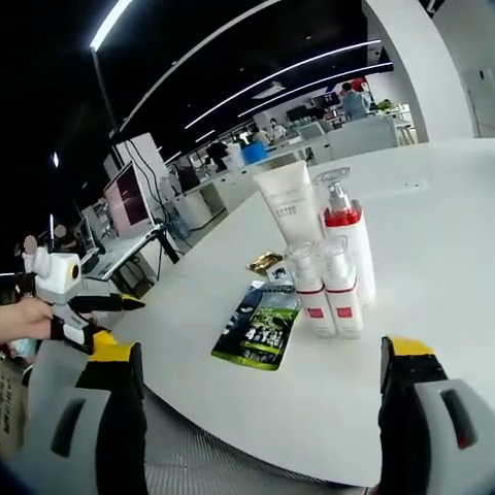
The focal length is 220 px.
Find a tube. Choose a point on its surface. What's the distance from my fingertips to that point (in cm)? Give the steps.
Where the fingertips would meet: pixel (278, 334), depth ≈ 12.8 cm
Tube: pixel (286, 186), depth ≈ 21.4 cm
Forward = object depth - fingertip depth = 21.4 - 12.8 = 8.6 cm
Right of the fingertips ≈ 1.5 cm
Down from the fingertips ≈ -11.6 cm
Distance = √(forward² + right² + down²) = √(8.6² + 1.5² + (-11.6)²) = 14.5 cm
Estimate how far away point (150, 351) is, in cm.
33.3
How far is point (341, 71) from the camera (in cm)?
365.9
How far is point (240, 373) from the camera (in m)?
0.232
